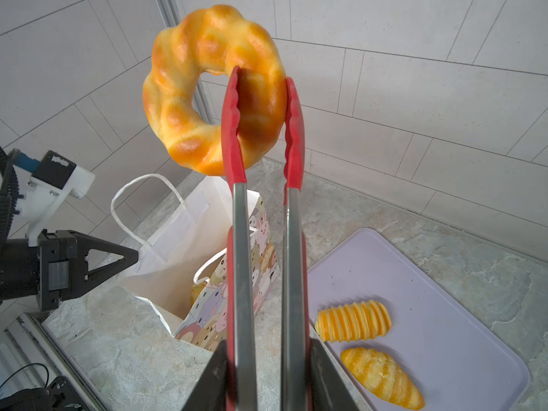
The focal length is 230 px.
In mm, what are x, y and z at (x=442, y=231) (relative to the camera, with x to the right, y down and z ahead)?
(419, 63, 583)

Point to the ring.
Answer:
[172, 117]

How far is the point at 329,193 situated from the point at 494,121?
36.0 centimetres

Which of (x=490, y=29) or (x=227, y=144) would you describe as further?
(x=490, y=29)

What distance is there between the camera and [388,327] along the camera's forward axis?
1.462ft

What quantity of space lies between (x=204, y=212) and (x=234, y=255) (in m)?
0.346

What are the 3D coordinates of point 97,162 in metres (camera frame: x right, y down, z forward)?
(-0.464, -0.105, 0.602)

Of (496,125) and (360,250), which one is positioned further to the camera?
(360,250)

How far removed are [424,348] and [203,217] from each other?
0.486 m

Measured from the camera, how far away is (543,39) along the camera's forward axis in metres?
0.345

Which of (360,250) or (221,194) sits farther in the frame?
(360,250)

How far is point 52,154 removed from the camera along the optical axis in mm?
253

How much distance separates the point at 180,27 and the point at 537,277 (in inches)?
29.84

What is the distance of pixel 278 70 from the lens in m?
0.135

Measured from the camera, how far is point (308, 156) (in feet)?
2.376

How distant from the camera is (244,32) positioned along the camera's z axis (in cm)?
14.3

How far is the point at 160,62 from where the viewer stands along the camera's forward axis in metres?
0.154

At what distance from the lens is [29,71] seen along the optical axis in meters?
0.456
